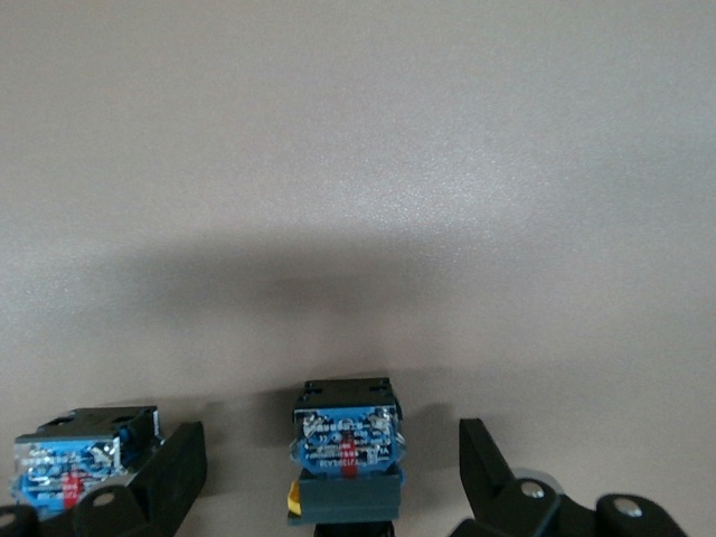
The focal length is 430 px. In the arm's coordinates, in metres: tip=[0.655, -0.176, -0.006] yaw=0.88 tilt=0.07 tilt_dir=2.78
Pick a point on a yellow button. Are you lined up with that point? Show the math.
Yellow button: pixel (294, 499)
Going straight down, the gripper lands at: (332, 427)
Error right in the image ~ -0.013 m
Error up in the image ~ -0.021 m
Image right, in the arm's axes = (cos(yaw), sin(yaw)) = (cos(0.88), sin(0.88)) = (0.637, 0.771)
Image up, in the arm's axes = (-sin(yaw), cos(yaw)) = (-0.771, 0.637)
Move = error right * image right + error up * image up = -0.013 * (0.637, 0.771) + (-0.021) * (-0.771, 0.637) = (0.008, -0.023) m
New position = tip + move = (0.655, -0.176) + (0.008, -0.023) = (0.663, -0.199) m
Distance to move = sqrt(0.008**2 + (-0.023)**2) = 0.024 m
Lined up (within 0.02 m)? 0.024 >= 0.02, so no
